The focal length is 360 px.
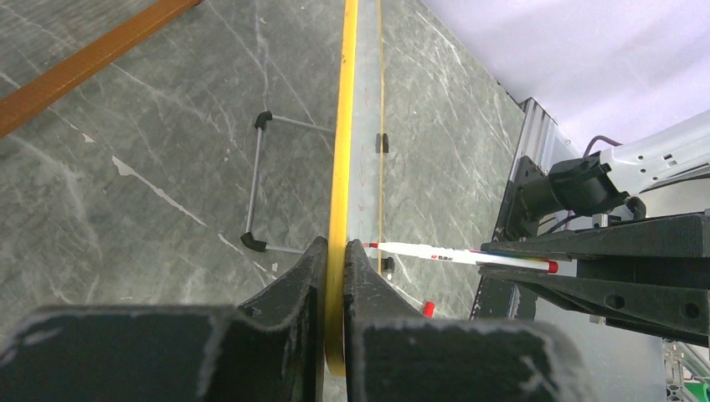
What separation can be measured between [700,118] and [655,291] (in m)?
0.371

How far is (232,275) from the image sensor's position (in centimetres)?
33.9

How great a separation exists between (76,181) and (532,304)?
0.592 m

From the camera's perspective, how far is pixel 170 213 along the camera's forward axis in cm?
32.8

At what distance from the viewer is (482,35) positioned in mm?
740

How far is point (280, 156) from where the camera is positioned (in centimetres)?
40.9

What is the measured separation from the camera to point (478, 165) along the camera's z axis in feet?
1.985

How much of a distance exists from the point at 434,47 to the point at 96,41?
52.2cm

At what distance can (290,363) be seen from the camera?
51mm

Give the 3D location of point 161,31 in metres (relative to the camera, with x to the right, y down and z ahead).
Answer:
(-0.205, -0.183, 0.380)

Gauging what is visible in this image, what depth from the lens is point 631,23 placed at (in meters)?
0.617

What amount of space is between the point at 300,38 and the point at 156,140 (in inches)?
9.62

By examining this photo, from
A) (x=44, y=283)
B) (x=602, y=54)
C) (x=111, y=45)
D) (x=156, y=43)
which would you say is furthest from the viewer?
(x=602, y=54)

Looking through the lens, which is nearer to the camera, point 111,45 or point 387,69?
point 111,45

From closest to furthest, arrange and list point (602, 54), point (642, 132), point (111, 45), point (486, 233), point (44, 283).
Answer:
point (44, 283) < point (111, 45) < point (486, 233) < point (602, 54) < point (642, 132)

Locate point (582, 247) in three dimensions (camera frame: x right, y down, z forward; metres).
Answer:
(0.142, 0.028, 0.223)

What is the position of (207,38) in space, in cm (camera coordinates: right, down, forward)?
(-16.7, -18.7, 40.7)

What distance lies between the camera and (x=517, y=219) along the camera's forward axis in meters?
0.594

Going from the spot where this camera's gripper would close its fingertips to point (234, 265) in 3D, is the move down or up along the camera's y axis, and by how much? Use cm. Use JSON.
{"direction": "down", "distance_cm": 4.1}

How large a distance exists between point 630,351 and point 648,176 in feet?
1.297

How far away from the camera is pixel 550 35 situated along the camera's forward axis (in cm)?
68.5

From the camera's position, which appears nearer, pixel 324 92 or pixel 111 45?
pixel 111 45

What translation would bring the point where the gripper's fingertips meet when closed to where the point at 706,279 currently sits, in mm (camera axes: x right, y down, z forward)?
(190, 22, 37)

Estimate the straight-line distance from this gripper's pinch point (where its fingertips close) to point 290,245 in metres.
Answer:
0.240

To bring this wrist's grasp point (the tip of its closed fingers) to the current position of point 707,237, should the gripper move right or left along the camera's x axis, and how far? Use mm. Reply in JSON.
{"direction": "right", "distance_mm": 184}

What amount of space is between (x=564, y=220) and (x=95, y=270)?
2.074 ft

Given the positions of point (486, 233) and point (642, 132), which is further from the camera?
point (642, 132)
